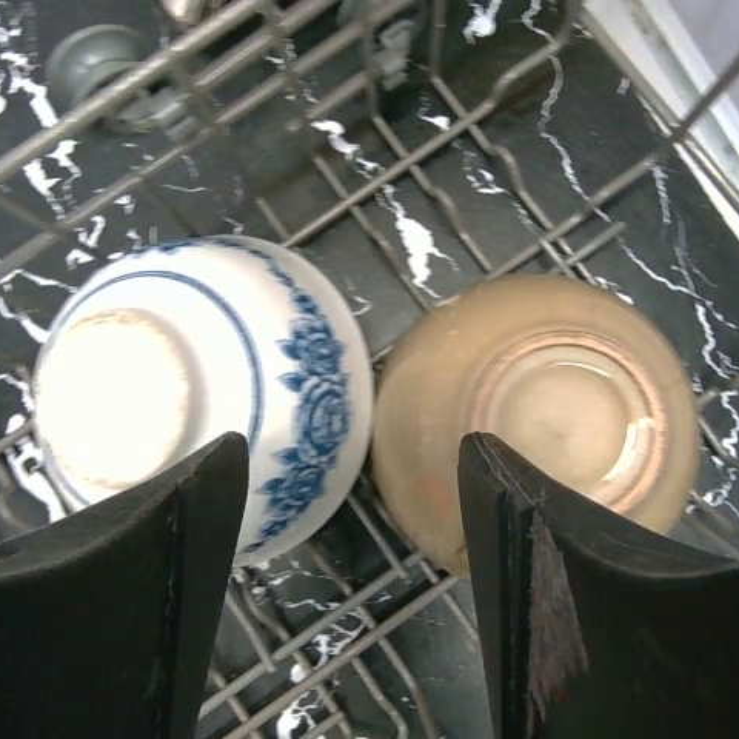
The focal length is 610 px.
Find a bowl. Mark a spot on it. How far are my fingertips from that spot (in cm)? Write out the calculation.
Where the fingertips would meet: at (353, 443), depth ≈ 14.9 cm
Bowl: at (536, 361), depth ≈ 16.5 cm
Ahead = object depth - fingertip depth = 16.5 - 14.9 = 1.6 cm
Right of the fingertips ≈ 4.9 cm
Down from the fingertips ≈ -2.1 cm
Total distance = sqrt(ahead^2 + right^2 + down^2) = sqrt(1.6^2 + 4.9^2 + (-2.1)^2) = 5.6 cm
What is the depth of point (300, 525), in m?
0.191
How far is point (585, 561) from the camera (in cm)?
6.7
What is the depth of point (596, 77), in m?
0.246
